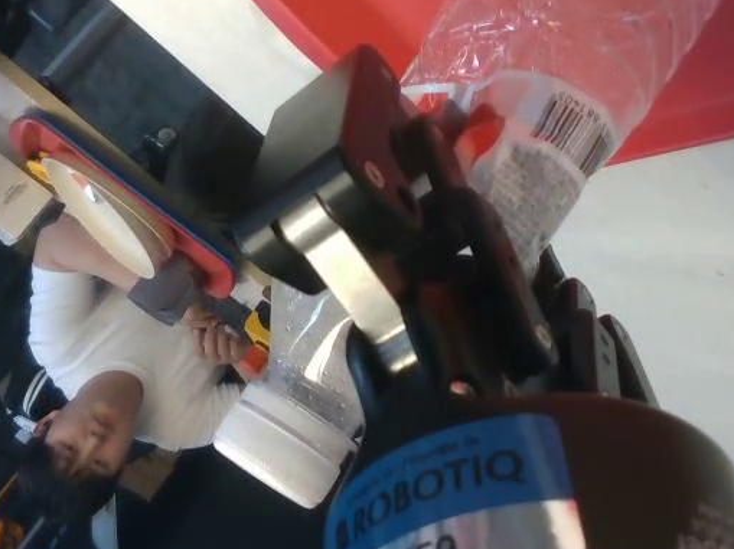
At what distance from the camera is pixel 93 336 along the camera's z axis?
1819mm

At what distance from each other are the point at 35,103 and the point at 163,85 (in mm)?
1685

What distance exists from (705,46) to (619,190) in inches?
4.89

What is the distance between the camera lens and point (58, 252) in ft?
5.452

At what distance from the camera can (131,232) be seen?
1203mm

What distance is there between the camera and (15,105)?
1.233 metres

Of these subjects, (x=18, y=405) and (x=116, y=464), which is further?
(x=18, y=405)

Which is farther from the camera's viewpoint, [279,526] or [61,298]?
[279,526]

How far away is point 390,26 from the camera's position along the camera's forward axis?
1.425ft

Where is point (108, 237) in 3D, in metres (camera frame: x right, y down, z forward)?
(-0.391, -0.057, 1.329)

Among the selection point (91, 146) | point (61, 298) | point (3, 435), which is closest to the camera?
point (91, 146)

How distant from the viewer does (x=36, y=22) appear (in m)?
1.640

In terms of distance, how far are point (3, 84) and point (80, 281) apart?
655 millimetres

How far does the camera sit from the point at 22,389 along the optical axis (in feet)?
6.762

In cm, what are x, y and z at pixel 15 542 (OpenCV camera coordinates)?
(-115.0, 87.7, 287.6)

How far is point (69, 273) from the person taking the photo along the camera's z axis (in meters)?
1.747

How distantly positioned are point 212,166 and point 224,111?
5.31 inches
